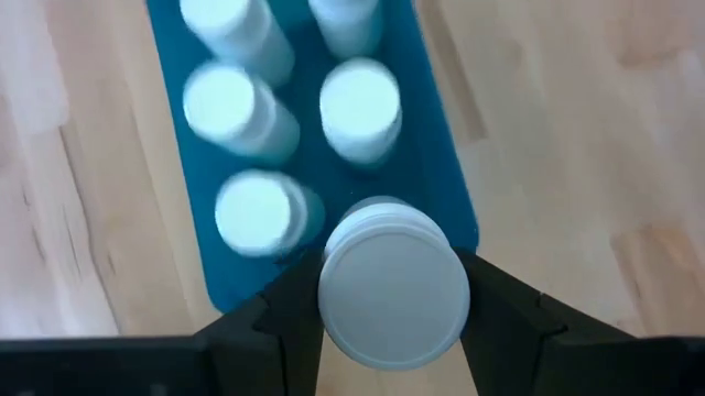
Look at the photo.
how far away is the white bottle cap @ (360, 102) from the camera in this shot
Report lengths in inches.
Measured from the camera, the white bottle cap @ (360, 102) is 6 inches away.

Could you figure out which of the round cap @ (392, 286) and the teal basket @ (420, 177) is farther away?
Comparing the teal basket @ (420, 177) and the round cap @ (392, 286), the more distant object is the teal basket.

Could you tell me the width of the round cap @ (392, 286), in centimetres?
The breadth of the round cap @ (392, 286) is about 3 centimetres.

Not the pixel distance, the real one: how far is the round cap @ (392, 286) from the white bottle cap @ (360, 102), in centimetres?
The direct distance between the round cap @ (392, 286) and the white bottle cap @ (360, 102) works out to 10 centimetres.

